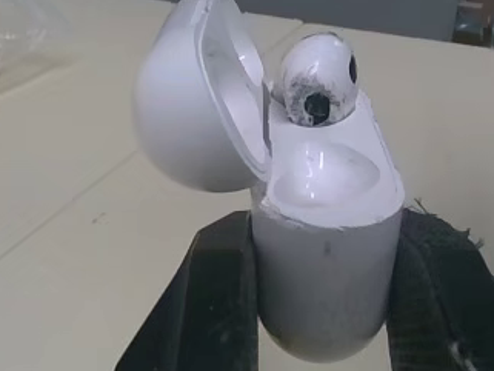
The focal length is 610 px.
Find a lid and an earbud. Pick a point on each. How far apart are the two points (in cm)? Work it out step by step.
Lid: at (199, 97), depth: about 7.3 cm
Earbud: at (319, 74), depth: about 8.3 cm
Difference in the image plane: about 1.6 cm
Depth difference = 8.3 - 7.3 = 1.0 cm
Straight-line distance = sqrt(difference in the image plane^2 + depth difference^2) = sqrt(1.6^2 + 1.0^2) = 1.9 cm
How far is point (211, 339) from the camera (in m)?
0.065
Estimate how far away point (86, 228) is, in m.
0.308
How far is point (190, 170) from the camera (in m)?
0.081
